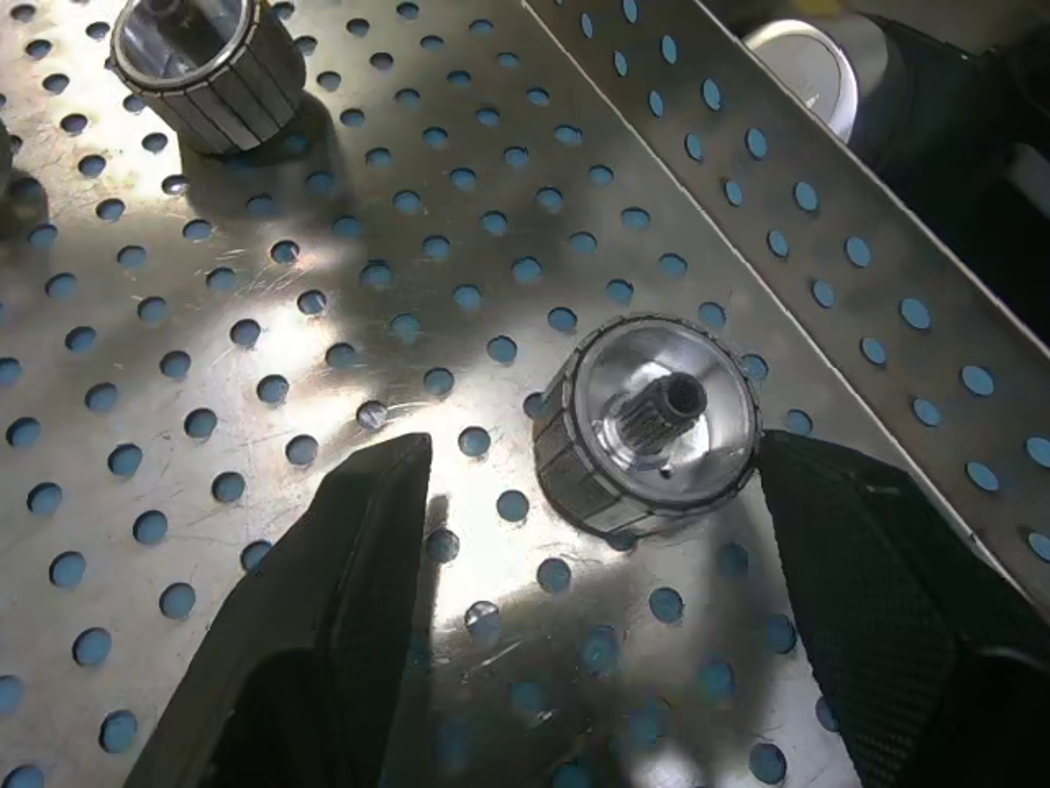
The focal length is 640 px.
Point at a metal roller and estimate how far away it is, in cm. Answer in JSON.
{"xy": [217, 66], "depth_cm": 13.0}
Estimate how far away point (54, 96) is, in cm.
15.2
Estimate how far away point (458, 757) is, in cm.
10.1
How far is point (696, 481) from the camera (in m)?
0.106
